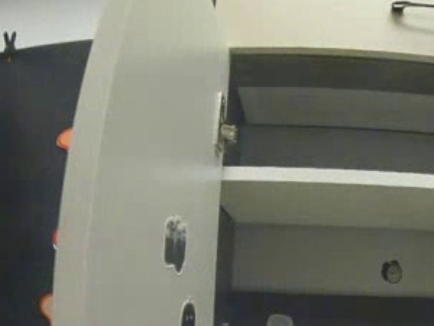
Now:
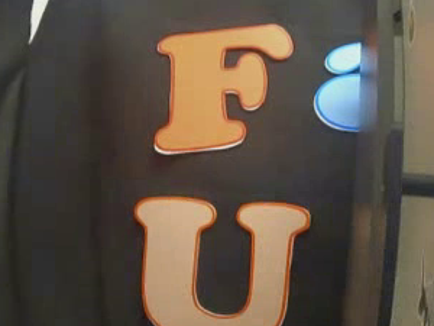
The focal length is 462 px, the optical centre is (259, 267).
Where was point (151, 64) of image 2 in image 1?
[52, 157]
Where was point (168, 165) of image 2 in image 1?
hidden
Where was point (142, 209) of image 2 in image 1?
[46, 304]
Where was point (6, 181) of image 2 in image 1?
out of view
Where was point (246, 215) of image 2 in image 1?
hidden
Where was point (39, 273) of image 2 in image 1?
out of view
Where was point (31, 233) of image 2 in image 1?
out of view
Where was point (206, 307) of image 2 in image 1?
out of view
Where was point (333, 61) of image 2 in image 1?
hidden
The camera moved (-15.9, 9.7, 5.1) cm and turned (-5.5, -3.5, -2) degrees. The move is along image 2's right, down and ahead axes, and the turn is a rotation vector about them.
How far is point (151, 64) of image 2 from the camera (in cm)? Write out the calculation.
Same point in image 1: (52, 157)
Lens distortion: too large to triangulate
Depth: about 84.8 cm
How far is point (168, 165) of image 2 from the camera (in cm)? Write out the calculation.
Same point in image 1: hidden, so can't triangulate
Depth: about 84.6 cm
